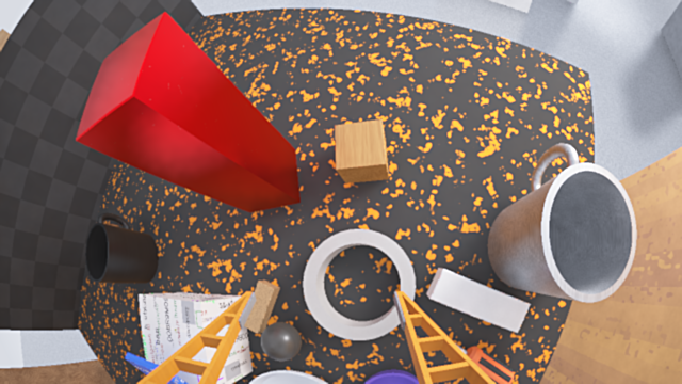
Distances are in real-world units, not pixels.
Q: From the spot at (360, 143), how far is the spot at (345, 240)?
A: 8.8 cm
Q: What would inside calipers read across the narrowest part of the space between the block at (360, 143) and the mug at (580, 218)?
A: 11.4 cm
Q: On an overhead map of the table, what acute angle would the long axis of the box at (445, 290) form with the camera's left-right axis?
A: 26°
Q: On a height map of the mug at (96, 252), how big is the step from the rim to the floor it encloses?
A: 8.4 cm
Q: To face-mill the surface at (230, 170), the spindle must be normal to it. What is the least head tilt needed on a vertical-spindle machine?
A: 90°
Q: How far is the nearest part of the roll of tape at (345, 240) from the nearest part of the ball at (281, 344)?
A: 2.6 cm
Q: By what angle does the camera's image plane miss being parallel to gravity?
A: 70°
